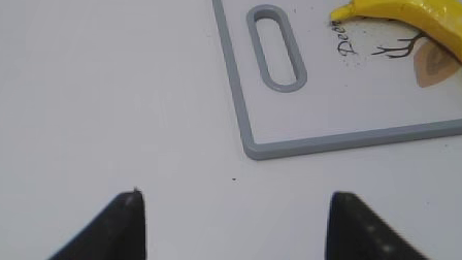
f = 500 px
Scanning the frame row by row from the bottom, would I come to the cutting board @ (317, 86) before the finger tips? no
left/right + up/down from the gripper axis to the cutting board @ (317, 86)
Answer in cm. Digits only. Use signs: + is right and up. [7.4, -7.2]
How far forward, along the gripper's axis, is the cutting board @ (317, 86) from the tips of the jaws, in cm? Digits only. 31.1
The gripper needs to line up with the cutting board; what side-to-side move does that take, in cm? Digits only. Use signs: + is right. 7.4
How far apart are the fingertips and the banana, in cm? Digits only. 39.8
